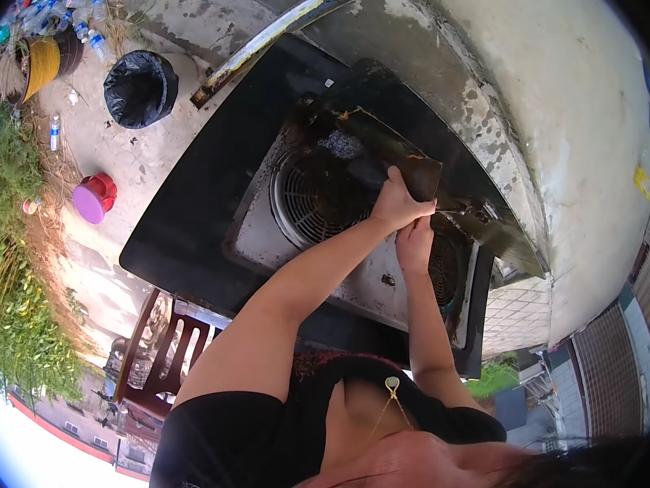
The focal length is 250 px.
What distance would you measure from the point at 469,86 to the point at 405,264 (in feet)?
2.12

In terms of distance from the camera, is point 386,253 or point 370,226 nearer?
point 370,226

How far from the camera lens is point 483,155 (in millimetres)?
732

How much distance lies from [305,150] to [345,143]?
0.260 feet

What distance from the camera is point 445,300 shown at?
605 millimetres

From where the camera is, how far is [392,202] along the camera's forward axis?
370 millimetres

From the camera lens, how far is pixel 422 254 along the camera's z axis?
384mm

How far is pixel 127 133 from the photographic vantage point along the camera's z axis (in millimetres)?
780

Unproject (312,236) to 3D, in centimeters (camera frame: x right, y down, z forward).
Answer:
(-2.1, -1.4, 43.6)

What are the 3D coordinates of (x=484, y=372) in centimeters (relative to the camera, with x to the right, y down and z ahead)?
(264.0, 205.6, 307.5)

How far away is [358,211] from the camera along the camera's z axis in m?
0.49

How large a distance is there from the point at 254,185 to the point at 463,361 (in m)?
0.67

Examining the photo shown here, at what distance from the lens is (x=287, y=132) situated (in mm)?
441

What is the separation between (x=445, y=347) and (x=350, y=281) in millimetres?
218

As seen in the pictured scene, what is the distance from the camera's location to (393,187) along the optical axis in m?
0.38

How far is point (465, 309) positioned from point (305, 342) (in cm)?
54.5

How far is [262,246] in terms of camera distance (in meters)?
0.39

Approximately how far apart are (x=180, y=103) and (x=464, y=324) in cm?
123.7

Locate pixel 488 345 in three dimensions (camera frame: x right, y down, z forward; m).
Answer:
(1.756, 1.053, 2.079)
